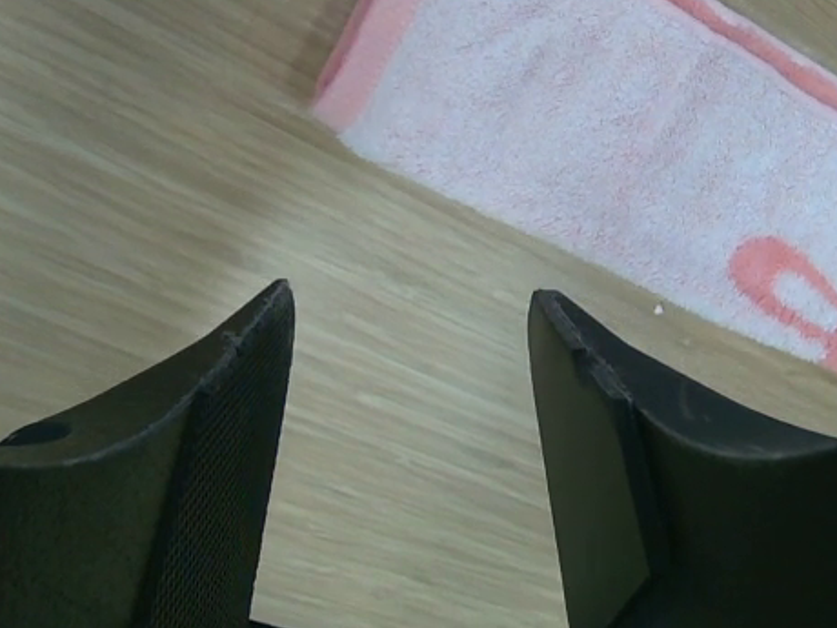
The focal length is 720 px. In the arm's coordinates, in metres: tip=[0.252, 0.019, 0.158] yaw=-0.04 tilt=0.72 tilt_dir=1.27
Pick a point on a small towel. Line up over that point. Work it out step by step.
Small towel: at (526, 68)
Going straight down, the gripper lands at: (338, 188)
Error right in the picture: about 0.078 m
Error up in the picture: about 0.048 m
Picture right, in the arm's axes = (cos(yaw), sin(yaw)) = (cos(-0.04), sin(-0.04)) = (0.999, -0.040)
Picture up, in the arm's axes = (-sin(yaw), cos(yaw)) = (0.040, 0.999)
Move = error right * picture right + error up * picture up = 0.078 * (0.999, -0.040) + 0.048 * (0.040, 0.999) = (0.080, 0.045) m
New position = tip + move = (0.252, 0.019) + (0.080, 0.045) = (0.332, 0.064) m
Length of the move = sqrt(0.080^2 + 0.045^2) = 0.092 m
Already lined up (within 0.02 m)? 0.092 >= 0.02, so no
